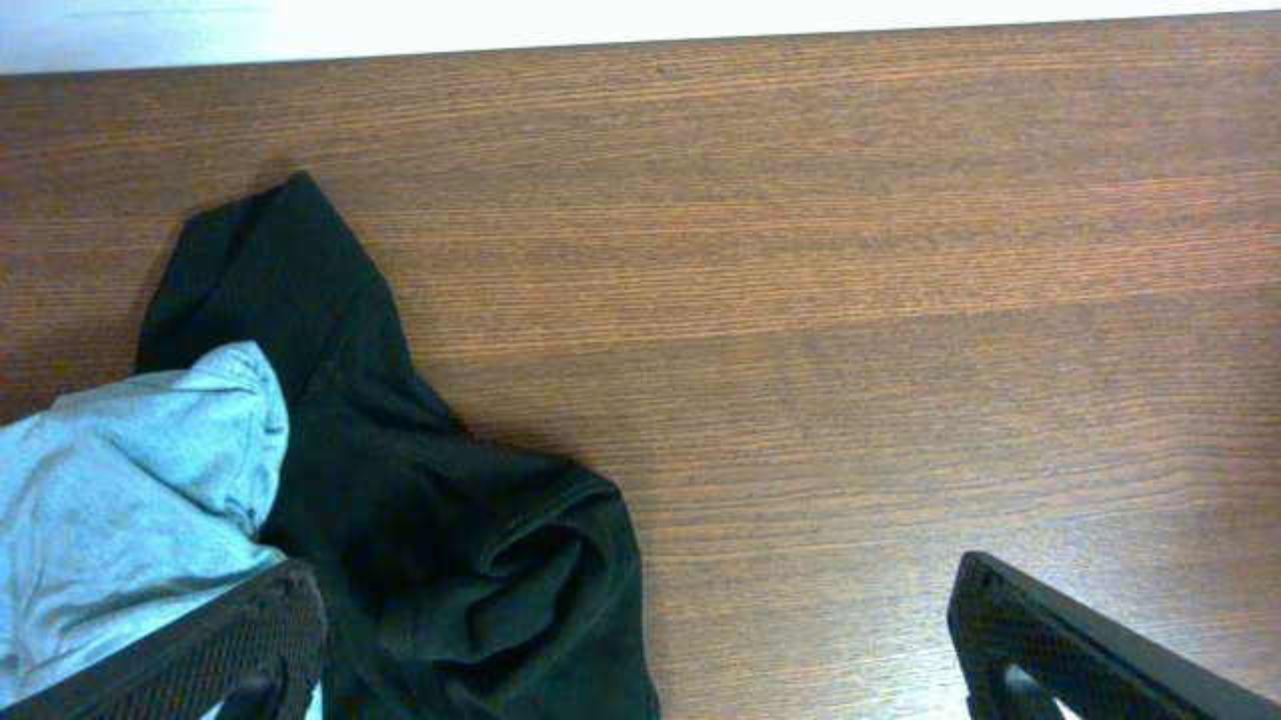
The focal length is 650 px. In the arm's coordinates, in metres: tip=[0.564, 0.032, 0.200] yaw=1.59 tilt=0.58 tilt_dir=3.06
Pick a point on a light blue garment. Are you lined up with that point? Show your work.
Light blue garment: at (141, 471)
Where the gripper would land: (611, 492)
Gap right in the picture ≈ -0.177 m
Gap up in the picture ≈ 0.008 m
Picture right, in the arm's axes = (cos(yaw), sin(yaw)) = (cos(1.59), sin(1.59)) = (-0.019, 1.000)
Picture up, in the arm's axes = (-sin(yaw), cos(yaw)) = (-1.000, -0.019)
Move = gap right × picture right + gap up × picture up = -0.177 × (-0.019, 1.000) + 0.008 × (-1.000, -0.019) = (-0.005, -0.177) m
New position = tip + move = (0.564, 0.032) + (-0.005, -0.177) = (0.559, -0.145) m
Distance to move = √((-0.005)² + (-0.177)²) = 0.177 m
Lined up (within 0.02 m)? 0.177 ≥ 0.02, so no
